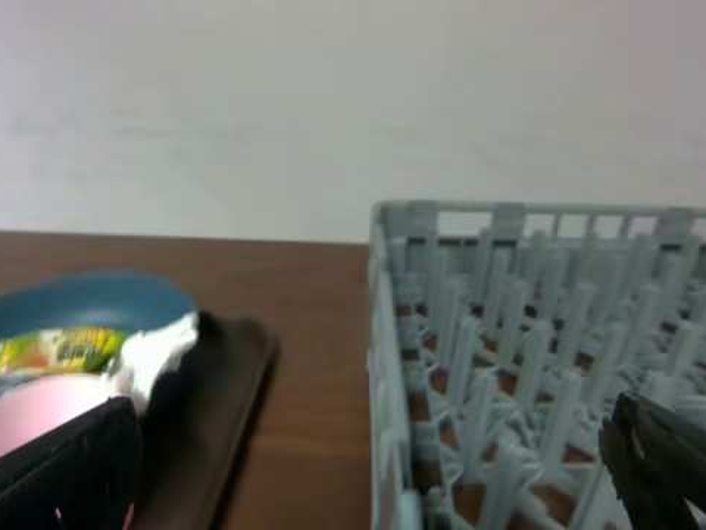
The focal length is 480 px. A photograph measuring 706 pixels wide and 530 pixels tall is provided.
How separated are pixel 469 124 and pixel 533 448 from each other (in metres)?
0.37

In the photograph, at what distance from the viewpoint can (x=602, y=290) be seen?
49.7 cm

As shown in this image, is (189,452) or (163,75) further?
(163,75)

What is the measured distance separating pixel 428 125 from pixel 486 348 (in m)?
0.27

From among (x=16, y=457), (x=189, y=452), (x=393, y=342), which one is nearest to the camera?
(x=16, y=457)

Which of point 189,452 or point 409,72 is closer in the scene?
point 189,452

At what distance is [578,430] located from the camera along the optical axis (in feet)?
1.14

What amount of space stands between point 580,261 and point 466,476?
0.936 ft

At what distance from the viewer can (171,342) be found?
1.123 ft

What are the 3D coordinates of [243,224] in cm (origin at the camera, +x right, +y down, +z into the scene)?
(-14.3, -5.3, 63.1)

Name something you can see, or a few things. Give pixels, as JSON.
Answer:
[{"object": "rack", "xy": [605, 324]}]

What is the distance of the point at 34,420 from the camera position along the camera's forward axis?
10.50 inches

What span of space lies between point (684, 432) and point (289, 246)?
0.58 metres

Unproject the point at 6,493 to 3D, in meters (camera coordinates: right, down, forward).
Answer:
(-0.045, 0.030, 0.062)

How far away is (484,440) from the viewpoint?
0.989ft

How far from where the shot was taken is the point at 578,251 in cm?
49.2

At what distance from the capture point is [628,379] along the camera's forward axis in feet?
1.28

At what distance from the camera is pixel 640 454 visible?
8.4 centimetres
